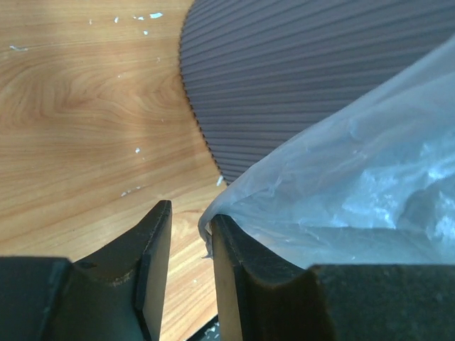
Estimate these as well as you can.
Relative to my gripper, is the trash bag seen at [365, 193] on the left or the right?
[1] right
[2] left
1
